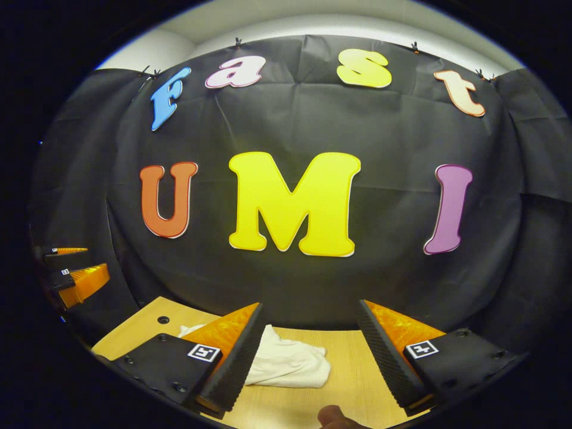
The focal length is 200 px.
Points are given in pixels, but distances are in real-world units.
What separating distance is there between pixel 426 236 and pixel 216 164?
0.670 m

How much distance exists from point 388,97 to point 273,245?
2.094 feet

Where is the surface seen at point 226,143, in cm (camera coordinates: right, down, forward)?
(-18.8, -24.3, 52.5)

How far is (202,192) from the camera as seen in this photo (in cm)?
55.4

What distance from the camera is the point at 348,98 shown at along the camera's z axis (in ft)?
1.488

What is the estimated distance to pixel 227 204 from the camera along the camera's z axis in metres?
0.542

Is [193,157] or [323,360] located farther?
[193,157]

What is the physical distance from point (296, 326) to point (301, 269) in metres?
0.284

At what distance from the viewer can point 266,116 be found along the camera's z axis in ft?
1.636

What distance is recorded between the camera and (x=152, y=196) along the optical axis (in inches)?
23.50

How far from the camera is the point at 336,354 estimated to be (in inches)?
17.23

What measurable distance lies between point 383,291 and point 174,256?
748mm

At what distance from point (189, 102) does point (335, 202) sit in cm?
66.8

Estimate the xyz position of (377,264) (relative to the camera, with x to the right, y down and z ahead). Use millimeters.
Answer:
(257, 163, 476)

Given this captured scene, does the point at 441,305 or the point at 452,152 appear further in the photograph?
the point at 441,305

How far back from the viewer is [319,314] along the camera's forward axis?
54.7 centimetres

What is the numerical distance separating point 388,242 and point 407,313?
0.349 meters

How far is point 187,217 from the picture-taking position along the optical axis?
578 millimetres

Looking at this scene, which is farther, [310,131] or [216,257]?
[216,257]

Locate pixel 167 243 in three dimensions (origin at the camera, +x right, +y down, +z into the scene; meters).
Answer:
(-0.456, 0.118, 0.615)

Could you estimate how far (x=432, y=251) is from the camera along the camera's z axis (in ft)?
1.427
